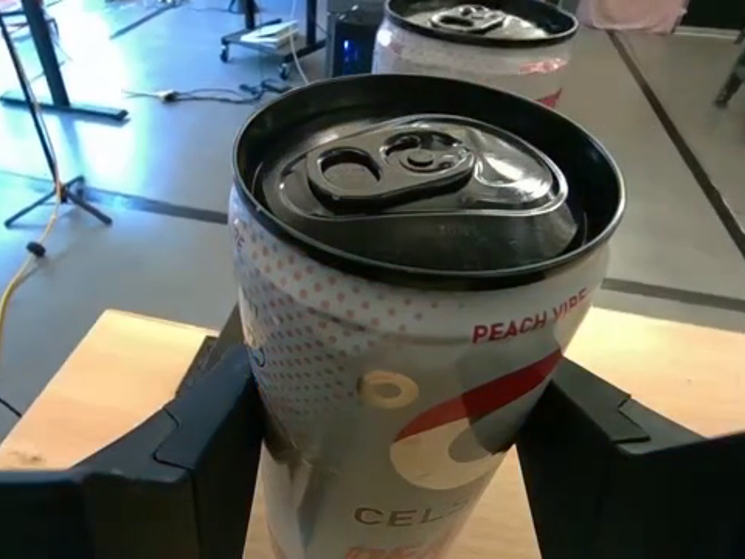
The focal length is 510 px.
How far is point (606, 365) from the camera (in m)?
0.25
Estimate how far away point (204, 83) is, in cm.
311.9
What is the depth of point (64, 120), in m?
2.70
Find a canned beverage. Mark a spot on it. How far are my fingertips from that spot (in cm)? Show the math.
Where the fingertips would meet: pixel (369, 371), depth ≈ 11.0 cm
Canned beverage: pixel (429, 194), depth ≈ 7.5 cm
Ahead = object depth - fingertip depth = 7.5 - 11.0 = -3.5 cm
Right of the fingertips ≈ 0.6 cm
Down from the fingertips ≈ -3.2 cm
Total distance = √(ahead² + right² + down²) = √((-3.5)² + 0.6² + (-3.2)²) = 4.8 cm
